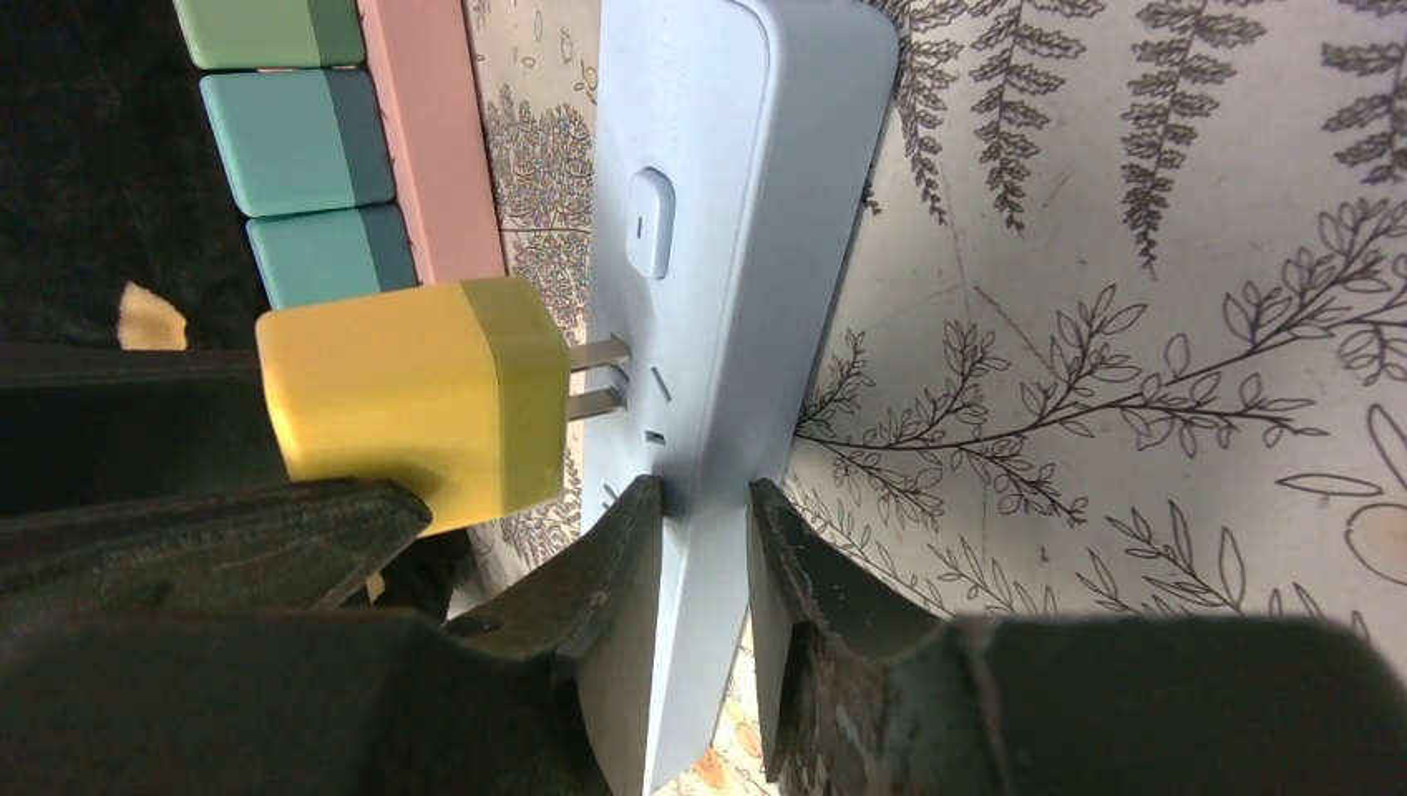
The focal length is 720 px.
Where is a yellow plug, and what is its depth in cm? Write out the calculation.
Location: (417, 373)
Opposite edges: (276, 435), (568, 387)
Size in the image = sqrt((568 - 276)^2 + (435 - 387)^2) = 296 px
True size: about 4.3 cm
Depth = focal length * true size / size in the image = 720 * 4.3 / 296 = 10.5 cm
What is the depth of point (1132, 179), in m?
0.086
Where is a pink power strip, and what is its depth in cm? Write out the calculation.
Location: (442, 75)
Opposite edges: (388, 145), (482, 130)
Size in the image = sqrt((482 - 388)^2 + (145 - 130)^2) = 95 px
True size: about 2.9 cm
Depth = focal length * true size / size in the image = 720 * 2.9 / 95 = 22.0 cm
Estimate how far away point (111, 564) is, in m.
0.095
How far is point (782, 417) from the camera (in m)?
0.142
